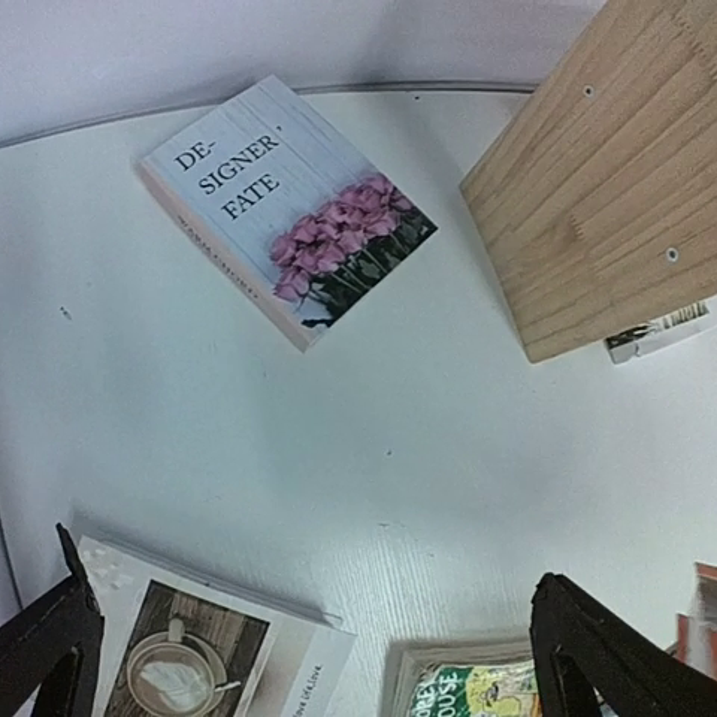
(1) Quick one, camera's view: which side of the coffee book near (x=193, y=646) is closer to the gripper, left or right?
Solution: right
(2) If a level laser beam moves upward across the image from its bottom, which of the coffee book near (x=193, y=646) or the pink-flower book near (x=280, y=200) does it cross first?
Solution: the coffee book
(3) With y measured upward from the image's bottom edge, which of the coffee book near (x=193, y=646) or the pink-flower book near (x=280, y=200) comes first when sorting by y ascending?
Solution: the coffee book
